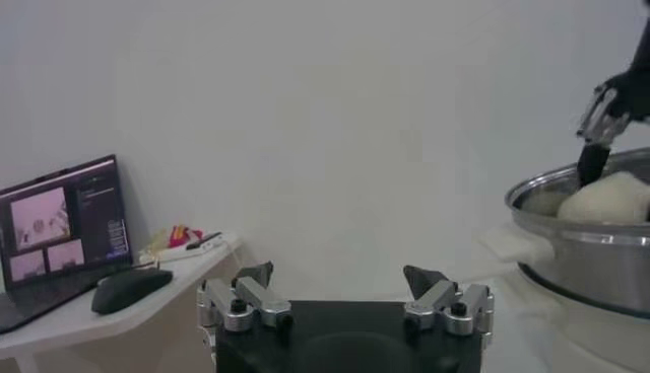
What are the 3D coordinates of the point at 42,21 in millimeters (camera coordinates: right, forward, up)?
(-640, 753, 385)

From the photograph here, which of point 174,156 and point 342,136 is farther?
point 174,156

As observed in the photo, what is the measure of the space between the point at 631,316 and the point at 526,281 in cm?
10.1

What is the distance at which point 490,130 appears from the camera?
0.61 metres

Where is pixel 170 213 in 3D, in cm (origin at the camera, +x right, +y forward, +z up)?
(-34.8, 75.0, -4.8)

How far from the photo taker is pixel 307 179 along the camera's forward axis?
2.247 ft

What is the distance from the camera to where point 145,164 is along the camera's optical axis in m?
0.75

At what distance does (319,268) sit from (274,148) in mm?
265

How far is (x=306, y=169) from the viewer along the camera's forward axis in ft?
2.24

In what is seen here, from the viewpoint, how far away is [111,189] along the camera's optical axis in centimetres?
74.9

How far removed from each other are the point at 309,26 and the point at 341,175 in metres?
0.30

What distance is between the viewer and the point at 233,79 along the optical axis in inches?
27.07

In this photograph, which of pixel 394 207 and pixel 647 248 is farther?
pixel 394 207

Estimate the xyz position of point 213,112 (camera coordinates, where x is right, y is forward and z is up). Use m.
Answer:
(-0.234, 0.703, 0.168)

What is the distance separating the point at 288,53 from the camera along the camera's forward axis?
0.66 meters

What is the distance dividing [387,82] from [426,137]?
12.7 centimetres

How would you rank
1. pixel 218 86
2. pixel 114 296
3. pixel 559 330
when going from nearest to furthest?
pixel 559 330, pixel 114 296, pixel 218 86

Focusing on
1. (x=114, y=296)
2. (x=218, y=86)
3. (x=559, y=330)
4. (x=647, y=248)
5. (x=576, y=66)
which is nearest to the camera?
(x=647, y=248)

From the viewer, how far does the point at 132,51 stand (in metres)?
0.72

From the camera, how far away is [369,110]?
2.123 feet

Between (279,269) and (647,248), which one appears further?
(279,269)

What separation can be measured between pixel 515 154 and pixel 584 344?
40.0cm

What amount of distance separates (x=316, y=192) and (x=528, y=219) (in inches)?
16.78
